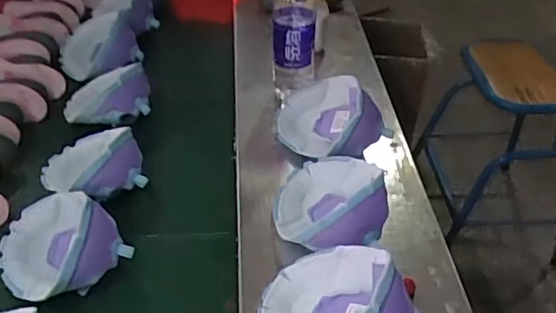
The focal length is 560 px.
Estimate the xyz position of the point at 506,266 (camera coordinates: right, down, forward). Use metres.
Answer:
(0.615, 0.296, 1.502)

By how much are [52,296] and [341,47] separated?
1.931 ft

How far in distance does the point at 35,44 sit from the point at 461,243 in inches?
43.44

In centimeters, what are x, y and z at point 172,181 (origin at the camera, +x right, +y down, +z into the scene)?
(-13.9, 3.3, 73.4)

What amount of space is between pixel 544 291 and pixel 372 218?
41.83 inches

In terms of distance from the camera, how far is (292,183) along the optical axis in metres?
0.706

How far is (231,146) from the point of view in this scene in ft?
2.635

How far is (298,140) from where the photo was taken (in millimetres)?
764

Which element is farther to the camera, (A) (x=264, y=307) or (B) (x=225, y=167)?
(B) (x=225, y=167)

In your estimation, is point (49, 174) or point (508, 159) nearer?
point (49, 174)

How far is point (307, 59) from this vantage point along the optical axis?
79.3 cm

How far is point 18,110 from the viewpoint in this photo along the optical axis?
81.8 cm

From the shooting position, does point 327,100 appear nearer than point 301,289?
No

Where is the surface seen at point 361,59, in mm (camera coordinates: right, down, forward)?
(137, -160, 921)

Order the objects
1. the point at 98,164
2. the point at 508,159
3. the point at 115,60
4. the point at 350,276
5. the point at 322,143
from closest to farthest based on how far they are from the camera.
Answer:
the point at 350,276 < the point at 98,164 < the point at 322,143 < the point at 115,60 < the point at 508,159

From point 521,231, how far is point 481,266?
14.0 centimetres

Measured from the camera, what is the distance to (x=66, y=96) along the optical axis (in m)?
0.855

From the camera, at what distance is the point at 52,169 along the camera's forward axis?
733 mm

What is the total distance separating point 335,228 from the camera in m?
0.609

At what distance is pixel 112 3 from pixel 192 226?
20.76 inches

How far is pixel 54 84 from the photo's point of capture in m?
0.859

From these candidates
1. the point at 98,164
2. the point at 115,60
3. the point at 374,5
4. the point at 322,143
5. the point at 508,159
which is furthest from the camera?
the point at 374,5

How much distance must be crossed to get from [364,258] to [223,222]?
208mm
